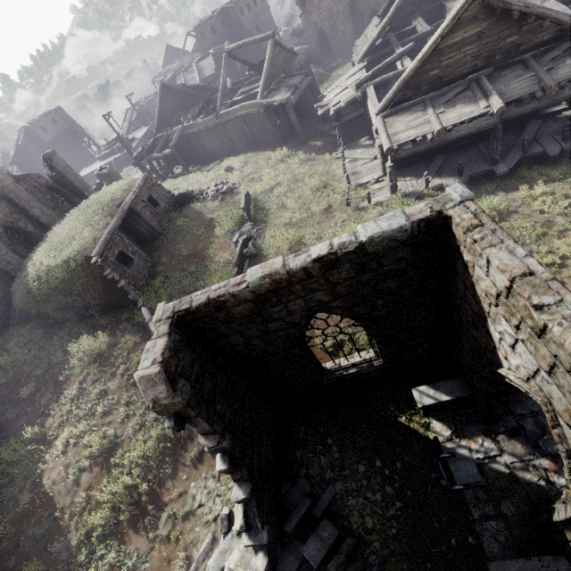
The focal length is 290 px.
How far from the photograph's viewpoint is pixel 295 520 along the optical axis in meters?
6.55

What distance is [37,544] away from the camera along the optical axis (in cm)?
819

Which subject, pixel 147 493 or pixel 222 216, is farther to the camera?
pixel 222 216

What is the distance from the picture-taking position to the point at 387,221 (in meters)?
4.74

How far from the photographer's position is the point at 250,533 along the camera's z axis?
598 centimetres

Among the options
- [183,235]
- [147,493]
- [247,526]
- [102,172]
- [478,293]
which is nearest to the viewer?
[478,293]

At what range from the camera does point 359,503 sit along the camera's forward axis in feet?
22.4

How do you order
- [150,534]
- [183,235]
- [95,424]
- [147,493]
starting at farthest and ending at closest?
[183,235]
[95,424]
[147,493]
[150,534]

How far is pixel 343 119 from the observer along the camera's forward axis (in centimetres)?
2283

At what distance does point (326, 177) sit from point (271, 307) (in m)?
15.4

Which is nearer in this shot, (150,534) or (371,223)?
(371,223)

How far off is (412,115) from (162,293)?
49.0 feet

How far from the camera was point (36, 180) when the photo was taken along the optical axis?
67.4ft

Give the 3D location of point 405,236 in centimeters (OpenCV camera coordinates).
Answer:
(198, -80, 471)

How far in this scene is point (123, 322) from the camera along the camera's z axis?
1374 centimetres

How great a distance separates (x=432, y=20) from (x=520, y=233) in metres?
21.6

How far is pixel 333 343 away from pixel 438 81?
13350mm

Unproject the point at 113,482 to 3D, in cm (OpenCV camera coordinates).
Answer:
(-535, 613, 889)

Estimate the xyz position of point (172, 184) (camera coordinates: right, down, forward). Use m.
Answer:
(-10.45, -9.38, 26.44)

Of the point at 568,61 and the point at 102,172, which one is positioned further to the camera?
the point at 102,172

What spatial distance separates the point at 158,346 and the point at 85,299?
37.7 ft

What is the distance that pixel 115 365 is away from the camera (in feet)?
39.8

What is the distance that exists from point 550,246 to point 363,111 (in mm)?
17345
